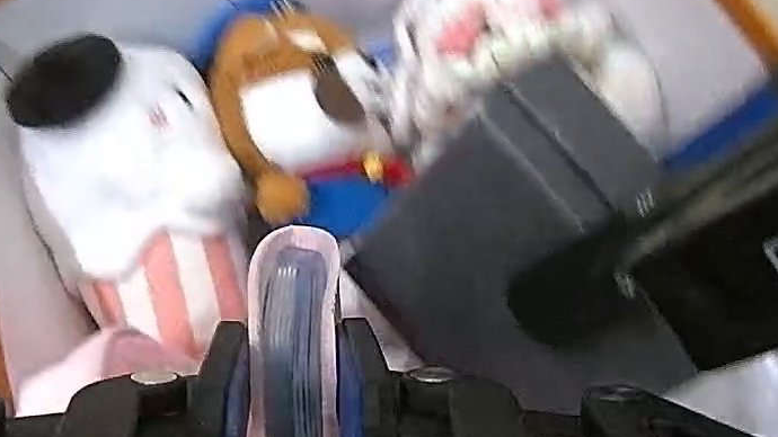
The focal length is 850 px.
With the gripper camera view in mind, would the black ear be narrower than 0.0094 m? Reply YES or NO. NO.
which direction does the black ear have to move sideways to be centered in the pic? Right.
